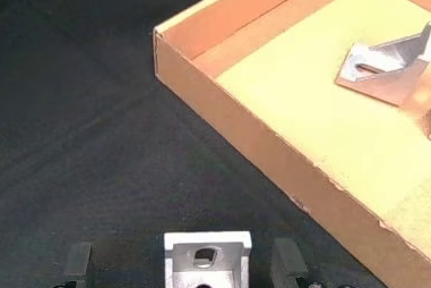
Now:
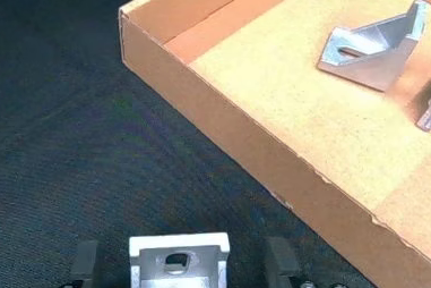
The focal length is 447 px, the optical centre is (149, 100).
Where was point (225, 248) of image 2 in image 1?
[248, 245]
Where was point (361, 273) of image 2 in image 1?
[371, 272]
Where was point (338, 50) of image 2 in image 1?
[356, 66]
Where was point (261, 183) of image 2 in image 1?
[281, 188]
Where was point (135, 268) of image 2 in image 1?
[168, 260]
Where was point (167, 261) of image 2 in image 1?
[196, 255]
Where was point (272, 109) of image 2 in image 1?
[292, 121]
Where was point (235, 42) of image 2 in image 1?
[259, 58]
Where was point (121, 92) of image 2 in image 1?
[154, 103]
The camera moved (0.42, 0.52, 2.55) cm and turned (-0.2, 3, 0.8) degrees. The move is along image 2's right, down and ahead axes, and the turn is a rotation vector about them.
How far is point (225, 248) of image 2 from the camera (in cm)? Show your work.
Same point in image 1: (248, 245)
Lens distortion: small
Corrected for the turn = (248, 245) rotated by (0.2, -3, -0.8) degrees = (226, 241)
Disparity in y = 241 - 248 = -7 px, too small to triangulate
Estimated depth ≈ 15.6 cm
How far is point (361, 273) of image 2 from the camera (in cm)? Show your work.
Same point in image 1: (371, 272)
Lens distortion: small
Corrected for the turn = (371, 272) rotated by (0.2, -3, -0.8) degrees = (345, 263)
Disparity in x = 345 - 361 = -16 px
Pixels from centre = 345 - 149 = 196 px
Depth = (focal length · move right - pixels from centre · move ahead) / disparity = (447 · 0.42 - 196 · 2.55) / (-16) = (187.74 - 499.8) / (-16) = -312.06 / (-16) = 19.5 cm
